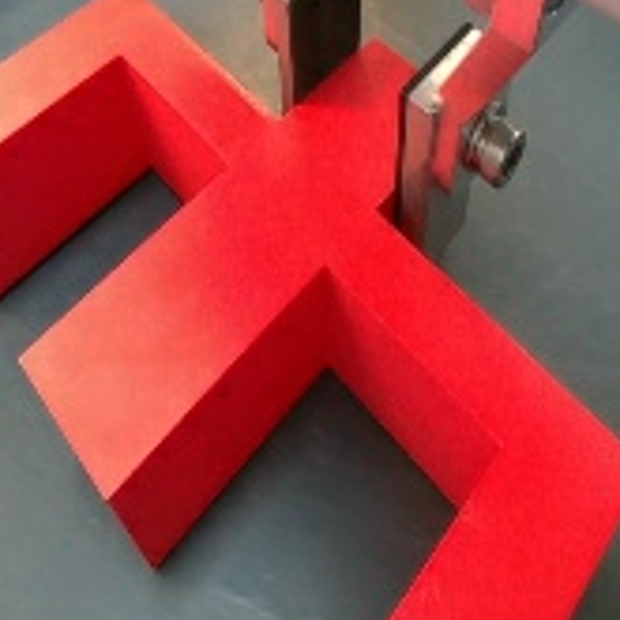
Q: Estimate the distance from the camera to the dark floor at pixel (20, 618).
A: 12.2 cm
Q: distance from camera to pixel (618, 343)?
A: 14.3 cm
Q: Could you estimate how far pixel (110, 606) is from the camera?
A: 12.2 cm
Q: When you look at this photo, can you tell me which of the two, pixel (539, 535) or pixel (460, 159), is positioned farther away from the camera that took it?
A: Pixel (460, 159)
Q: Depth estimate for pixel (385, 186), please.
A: 13.8 cm
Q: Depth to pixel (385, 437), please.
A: 13.5 cm
